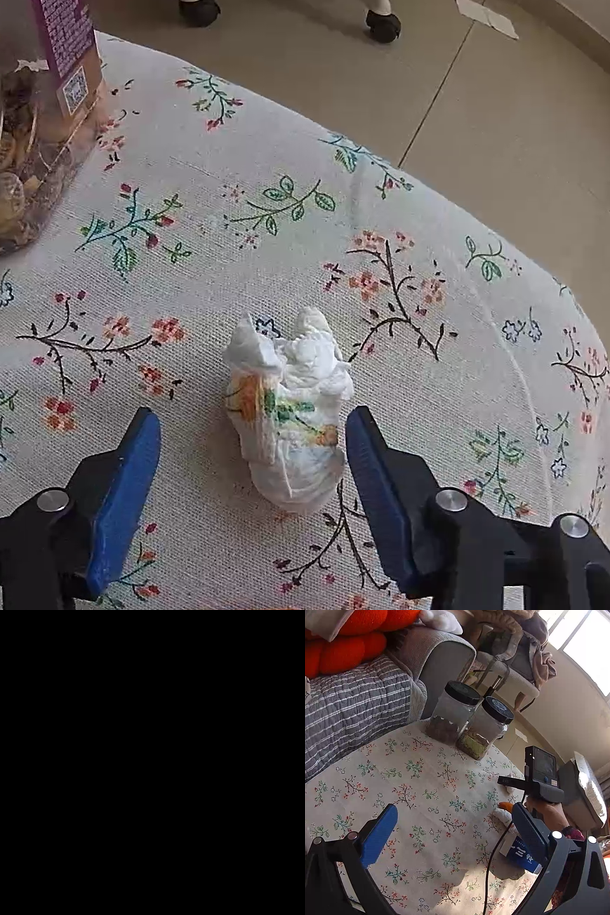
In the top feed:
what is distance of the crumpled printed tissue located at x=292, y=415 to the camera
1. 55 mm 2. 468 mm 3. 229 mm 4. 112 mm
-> 4
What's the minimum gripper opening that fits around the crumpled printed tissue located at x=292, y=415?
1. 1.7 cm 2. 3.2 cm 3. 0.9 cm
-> 2
